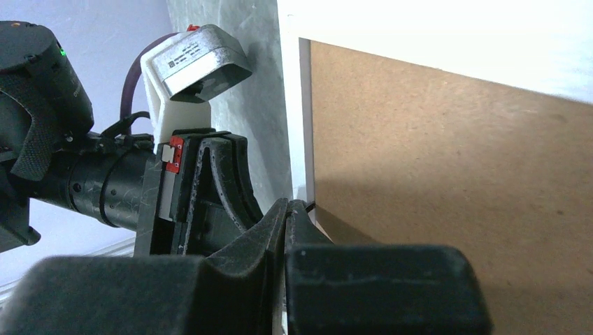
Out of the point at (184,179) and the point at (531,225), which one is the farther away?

the point at (184,179)

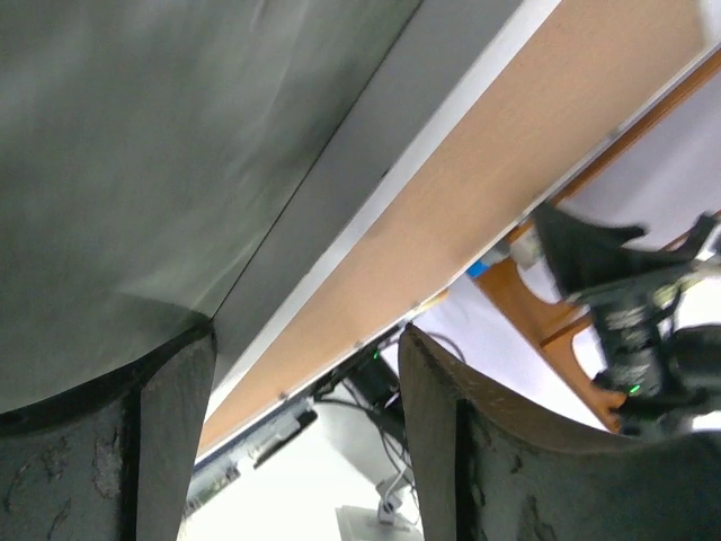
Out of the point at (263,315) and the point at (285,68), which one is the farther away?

the point at (263,315)

